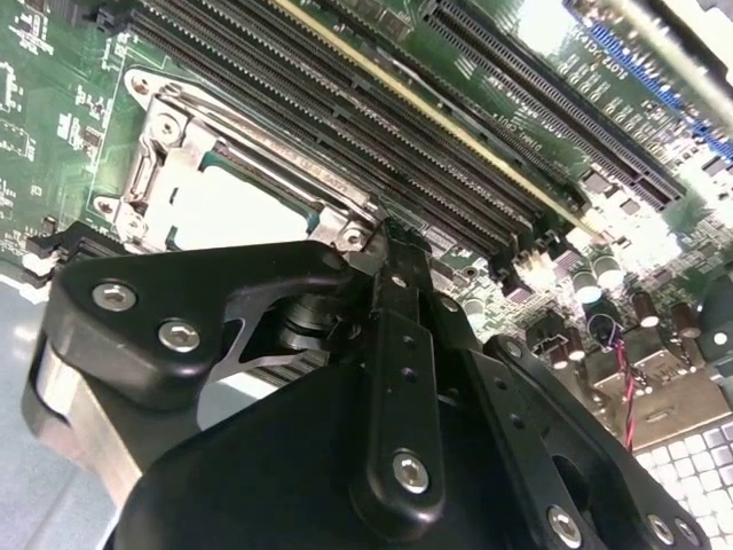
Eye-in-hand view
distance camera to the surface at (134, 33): 12.8 centimetres
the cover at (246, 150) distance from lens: 14.3 centimetres
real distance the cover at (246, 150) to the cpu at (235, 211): 2.2 centimetres
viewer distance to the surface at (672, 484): 15.3 centimetres
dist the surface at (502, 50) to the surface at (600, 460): 9.4 centimetres
